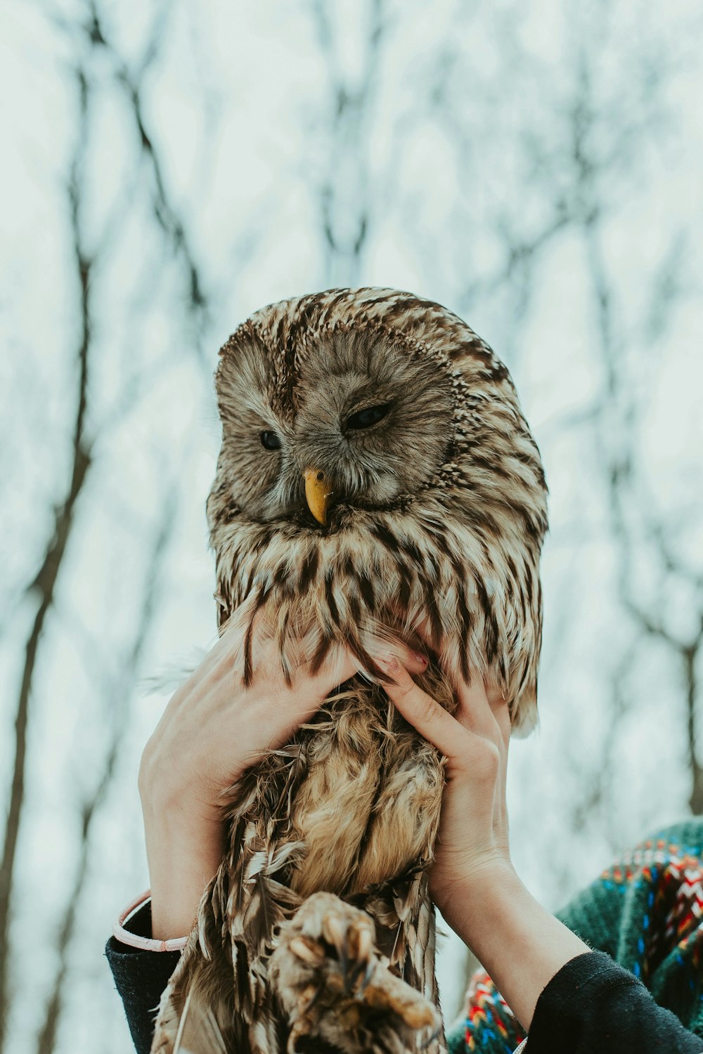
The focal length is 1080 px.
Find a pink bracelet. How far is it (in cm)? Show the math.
Location: (143, 940)
Edge pixels: (121, 914), (179, 951)
Size in pixels = √((179 - 121)² + (951 - 914)²) = 69 px
Physical size ≈ 5.0 cm
Depth = focal length × physical size / size in pixels = 1080 × 5.0 / 69 = 78.3 cm
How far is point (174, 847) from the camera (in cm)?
79.2
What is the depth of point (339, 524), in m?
0.872
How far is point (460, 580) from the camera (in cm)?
84.8
